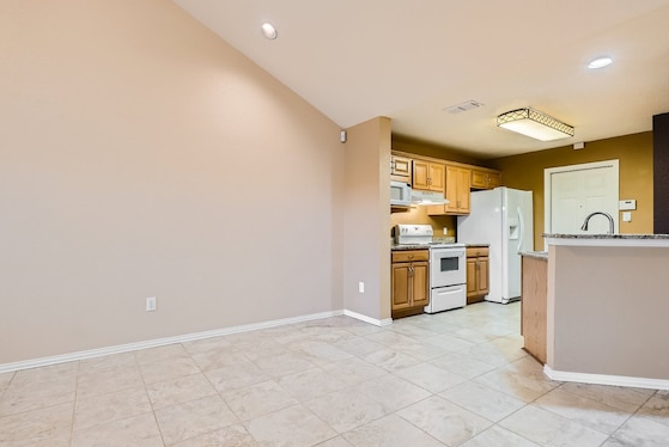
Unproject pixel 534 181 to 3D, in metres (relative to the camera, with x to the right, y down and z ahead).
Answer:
(3.26, -0.70, 5.65)

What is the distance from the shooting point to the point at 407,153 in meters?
4.70

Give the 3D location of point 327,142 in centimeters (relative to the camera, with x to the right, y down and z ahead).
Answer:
(-10, -104, 428)

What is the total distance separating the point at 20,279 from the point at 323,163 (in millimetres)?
3151

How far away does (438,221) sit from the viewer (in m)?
5.69

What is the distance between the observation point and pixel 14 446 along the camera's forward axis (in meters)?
1.60

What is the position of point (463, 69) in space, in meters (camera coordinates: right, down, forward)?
(1.12, -1.34, 2.98)

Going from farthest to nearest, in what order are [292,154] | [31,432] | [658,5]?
[292,154] → [658,5] → [31,432]

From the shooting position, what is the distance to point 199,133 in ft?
11.0

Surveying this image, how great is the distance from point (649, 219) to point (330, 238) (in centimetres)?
413

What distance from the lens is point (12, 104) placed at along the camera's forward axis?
8.23ft

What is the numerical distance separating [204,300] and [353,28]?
115 inches

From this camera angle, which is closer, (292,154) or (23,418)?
(23,418)

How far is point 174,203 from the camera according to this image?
320cm

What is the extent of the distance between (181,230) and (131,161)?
767mm

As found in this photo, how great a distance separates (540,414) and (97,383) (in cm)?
293

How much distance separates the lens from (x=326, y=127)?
428cm

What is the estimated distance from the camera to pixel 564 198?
5302 mm

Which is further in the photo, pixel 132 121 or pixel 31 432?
pixel 132 121

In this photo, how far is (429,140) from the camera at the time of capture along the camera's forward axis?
508 cm

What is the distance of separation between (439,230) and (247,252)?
3.41 meters

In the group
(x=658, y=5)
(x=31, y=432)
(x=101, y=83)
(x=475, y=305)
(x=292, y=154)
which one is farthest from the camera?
(x=475, y=305)

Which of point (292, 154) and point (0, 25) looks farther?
point (292, 154)
